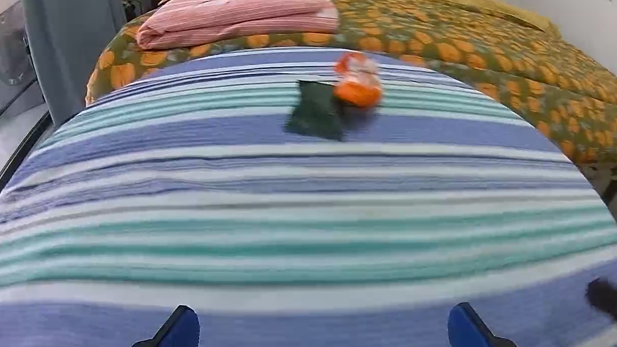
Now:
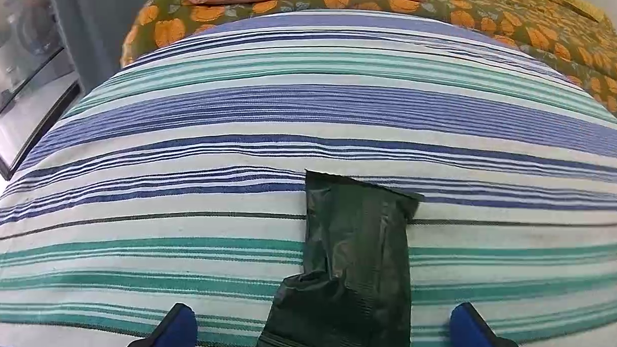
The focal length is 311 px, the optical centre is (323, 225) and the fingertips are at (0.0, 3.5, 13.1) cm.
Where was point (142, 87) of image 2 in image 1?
[100, 124]
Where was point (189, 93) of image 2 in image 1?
[133, 128]
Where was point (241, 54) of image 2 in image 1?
[173, 95]
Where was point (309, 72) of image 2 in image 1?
[232, 107]
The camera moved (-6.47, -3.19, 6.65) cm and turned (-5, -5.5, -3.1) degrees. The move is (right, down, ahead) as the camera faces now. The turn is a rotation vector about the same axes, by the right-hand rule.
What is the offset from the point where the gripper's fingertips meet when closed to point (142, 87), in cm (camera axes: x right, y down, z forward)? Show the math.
In image 1: (100, 124)
Lens distortion: too large to triangulate
Depth ≈ 22.1 cm
Right of the camera ≈ -16.0 cm
Down from the camera ≈ -12.2 cm
From the fingertips = (right, down, depth) - fingertips = (-16.0, -12.2, 22.1) - (0.0, 3.5, 13.1) = (-16.0, -15.7, 9.0) cm
Would closing now pinch that exact spot? no
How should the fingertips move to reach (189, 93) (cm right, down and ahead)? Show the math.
In image 1: (133, 128)
Lens distortion: too large to triangulate
Depth ≈ 20.8 cm
Right of the camera ≈ -10.3 cm
Down from the camera ≈ -10.2 cm
From the fingertips = (right, down, depth) - fingertips = (-10.3, -10.2, 20.8) - (0.0, 3.5, 13.1) = (-10.3, -13.7, 7.7) cm
Would closing now pinch that exact spot? no
